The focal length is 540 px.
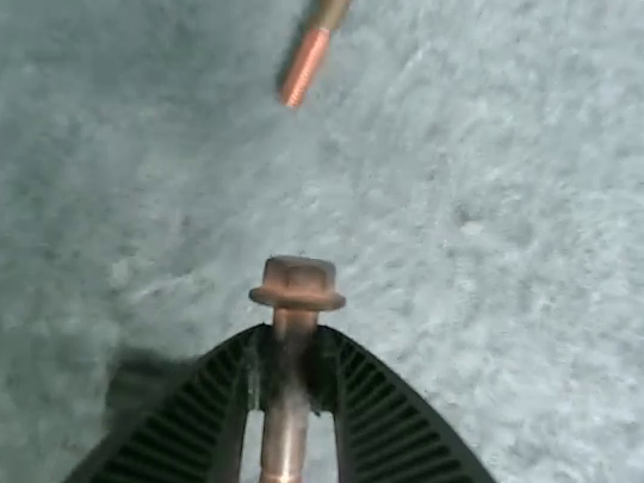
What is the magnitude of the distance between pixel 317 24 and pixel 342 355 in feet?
0.389

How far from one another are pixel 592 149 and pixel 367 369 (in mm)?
136

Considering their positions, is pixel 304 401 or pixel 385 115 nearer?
pixel 304 401

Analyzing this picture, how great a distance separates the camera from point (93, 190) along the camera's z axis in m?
0.194

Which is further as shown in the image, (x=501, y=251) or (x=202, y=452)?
(x=501, y=251)

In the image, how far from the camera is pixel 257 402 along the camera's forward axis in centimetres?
11.0

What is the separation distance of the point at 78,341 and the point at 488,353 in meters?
0.153

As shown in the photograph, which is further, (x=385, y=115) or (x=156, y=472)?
(x=385, y=115)

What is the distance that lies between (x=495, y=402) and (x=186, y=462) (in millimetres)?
152

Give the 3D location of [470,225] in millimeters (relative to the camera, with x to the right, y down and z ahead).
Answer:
(55, -6, 198)

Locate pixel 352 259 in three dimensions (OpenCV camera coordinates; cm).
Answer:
(1.1, 0.7, 19.9)

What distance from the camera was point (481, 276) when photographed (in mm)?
200

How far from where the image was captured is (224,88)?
0.627ft

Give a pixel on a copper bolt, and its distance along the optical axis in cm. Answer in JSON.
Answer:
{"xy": [289, 313], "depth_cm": 11.7}

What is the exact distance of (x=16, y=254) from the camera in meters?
0.196

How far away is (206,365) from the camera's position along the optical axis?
0.103 meters

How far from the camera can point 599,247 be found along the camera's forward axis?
199 mm

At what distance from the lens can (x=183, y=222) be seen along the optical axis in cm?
19.6
